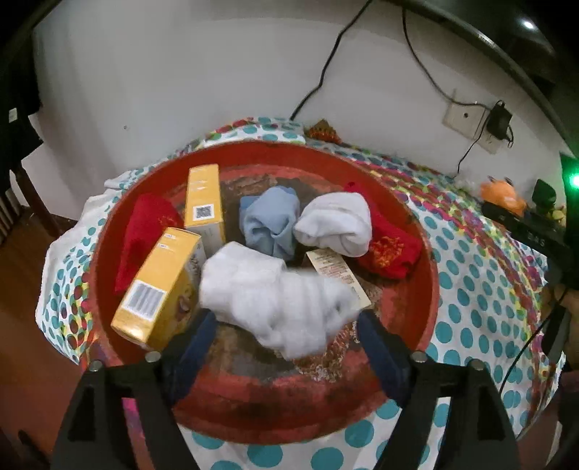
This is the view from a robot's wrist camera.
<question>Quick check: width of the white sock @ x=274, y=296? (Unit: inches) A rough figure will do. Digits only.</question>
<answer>2</answer>
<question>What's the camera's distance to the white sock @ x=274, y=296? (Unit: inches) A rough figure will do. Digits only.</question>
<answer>5</answer>
